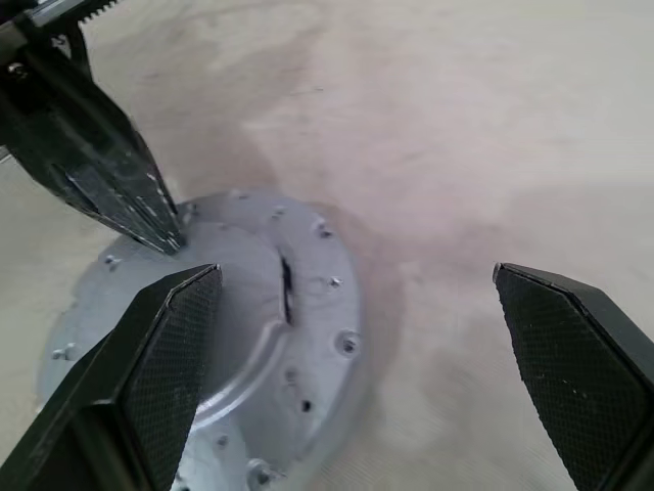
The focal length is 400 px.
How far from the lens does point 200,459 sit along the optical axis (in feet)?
0.300

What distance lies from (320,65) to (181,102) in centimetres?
8.5

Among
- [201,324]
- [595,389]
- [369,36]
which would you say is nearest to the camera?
[595,389]

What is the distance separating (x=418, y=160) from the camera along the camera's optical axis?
175 millimetres

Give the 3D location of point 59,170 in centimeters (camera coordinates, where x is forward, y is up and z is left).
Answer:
(11.6, 2.2, 7.5)

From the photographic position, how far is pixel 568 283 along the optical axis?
3.07 inches

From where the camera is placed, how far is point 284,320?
0.105m

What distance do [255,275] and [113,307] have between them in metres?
0.043

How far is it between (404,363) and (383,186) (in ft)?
0.251

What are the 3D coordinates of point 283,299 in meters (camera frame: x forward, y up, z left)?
(0.109, -0.014, 0.010)

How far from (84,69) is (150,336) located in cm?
11.1

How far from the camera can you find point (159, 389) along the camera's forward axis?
0.065 metres

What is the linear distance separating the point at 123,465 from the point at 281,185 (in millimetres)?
141

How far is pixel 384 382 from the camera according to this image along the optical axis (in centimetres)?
12.6

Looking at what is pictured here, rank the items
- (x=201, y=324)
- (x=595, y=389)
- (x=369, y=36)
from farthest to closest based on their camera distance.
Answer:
(x=369, y=36) > (x=201, y=324) > (x=595, y=389)

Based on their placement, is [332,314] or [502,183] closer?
[332,314]

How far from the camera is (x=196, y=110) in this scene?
0.762 feet

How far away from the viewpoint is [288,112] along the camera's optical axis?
0.213 meters

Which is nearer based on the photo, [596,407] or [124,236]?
[596,407]

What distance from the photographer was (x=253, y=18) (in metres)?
0.274

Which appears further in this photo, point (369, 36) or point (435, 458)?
point (369, 36)

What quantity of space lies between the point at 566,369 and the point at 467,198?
0.096 meters

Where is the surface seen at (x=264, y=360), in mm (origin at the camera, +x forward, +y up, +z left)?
(99, -28, 14)
